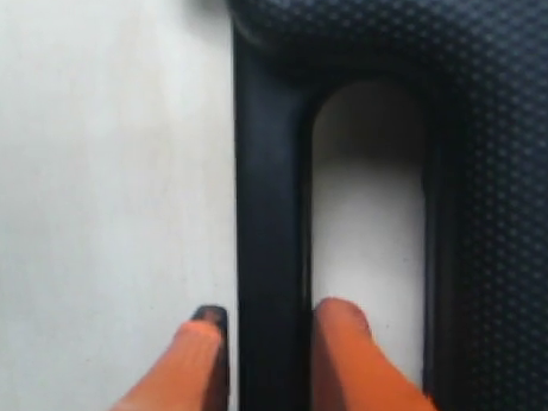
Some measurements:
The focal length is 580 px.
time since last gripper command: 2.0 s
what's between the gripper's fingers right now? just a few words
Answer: a smooth black bar
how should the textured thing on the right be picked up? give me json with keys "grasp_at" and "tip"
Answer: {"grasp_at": "the straight strip along its left edge", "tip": "put one finger in the opening and one outside, then close gently and lift slowly"}
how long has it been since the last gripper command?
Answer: 2.0 s
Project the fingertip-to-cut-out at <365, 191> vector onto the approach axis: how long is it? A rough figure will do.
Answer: 3 cm
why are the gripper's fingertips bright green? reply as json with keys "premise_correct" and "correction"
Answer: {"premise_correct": false, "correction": "the fingertips are orange, not green"}
